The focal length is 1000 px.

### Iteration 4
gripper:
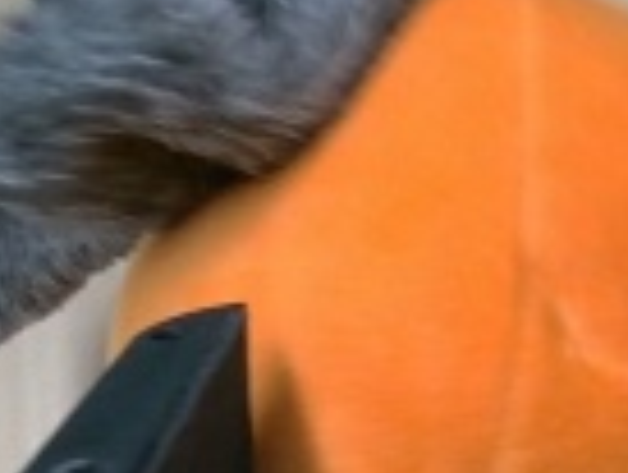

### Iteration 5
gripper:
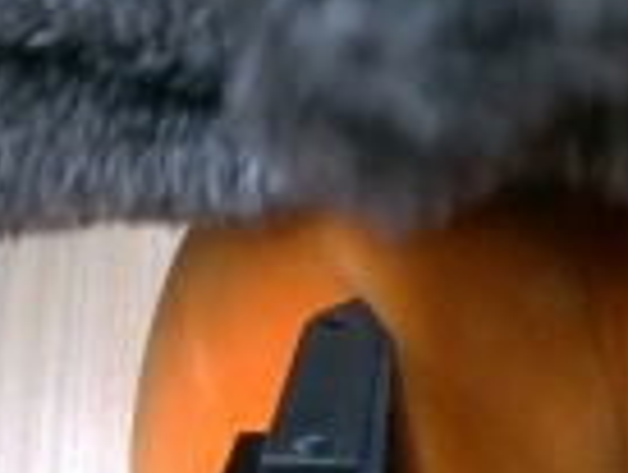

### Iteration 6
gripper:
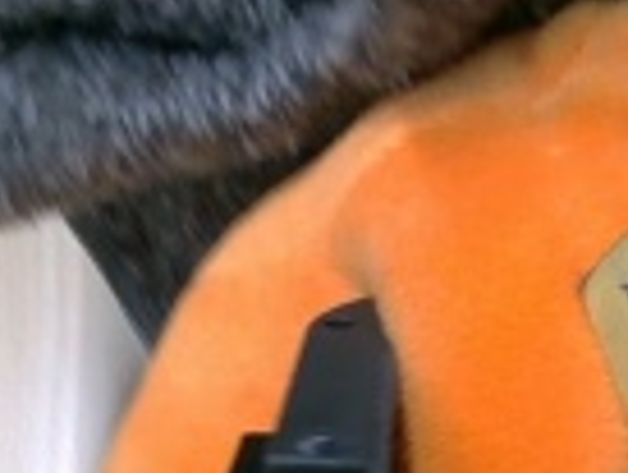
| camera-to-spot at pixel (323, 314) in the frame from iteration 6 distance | 97 mm |

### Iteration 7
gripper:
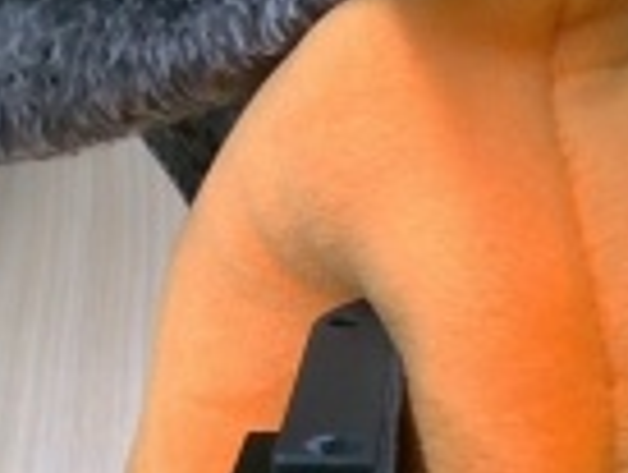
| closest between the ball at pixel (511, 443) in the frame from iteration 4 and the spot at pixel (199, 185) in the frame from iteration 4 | The ball at pixel (511, 443) in the frame from iteration 4 |
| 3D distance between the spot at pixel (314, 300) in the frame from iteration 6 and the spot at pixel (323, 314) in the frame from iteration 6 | 11 mm |

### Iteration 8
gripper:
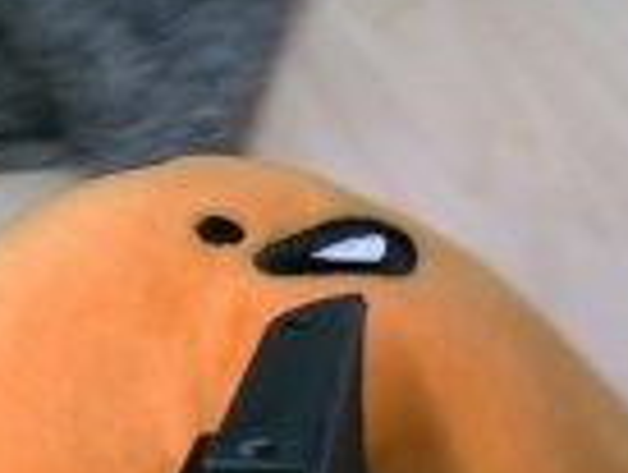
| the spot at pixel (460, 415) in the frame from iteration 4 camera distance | 110 mm |
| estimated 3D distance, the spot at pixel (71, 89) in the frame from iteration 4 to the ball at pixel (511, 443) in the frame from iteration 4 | 78 mm |
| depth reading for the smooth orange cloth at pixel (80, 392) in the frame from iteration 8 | 103 mm |
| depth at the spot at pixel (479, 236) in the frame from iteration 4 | 121 mm |
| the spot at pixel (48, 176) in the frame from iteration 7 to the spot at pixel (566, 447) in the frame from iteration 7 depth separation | 245 mm |
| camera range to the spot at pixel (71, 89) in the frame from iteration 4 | 143 mm |
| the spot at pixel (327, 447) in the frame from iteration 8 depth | 72 mm |
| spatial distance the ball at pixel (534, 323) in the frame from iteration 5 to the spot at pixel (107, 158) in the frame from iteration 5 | 44 mm |
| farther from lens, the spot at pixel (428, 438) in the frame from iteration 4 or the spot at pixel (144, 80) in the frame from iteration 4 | The spot at pixel (144, 80) in the frame from iteration 4 |
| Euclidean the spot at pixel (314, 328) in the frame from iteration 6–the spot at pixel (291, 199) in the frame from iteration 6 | 33 mm |
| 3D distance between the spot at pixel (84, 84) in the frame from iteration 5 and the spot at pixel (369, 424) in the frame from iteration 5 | 53 mm |
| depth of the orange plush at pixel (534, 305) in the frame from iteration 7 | 84 mm |
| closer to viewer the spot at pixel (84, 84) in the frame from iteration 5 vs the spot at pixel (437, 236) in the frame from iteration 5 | The spot at pixel (437, 236) in the frame from iteration 5 |
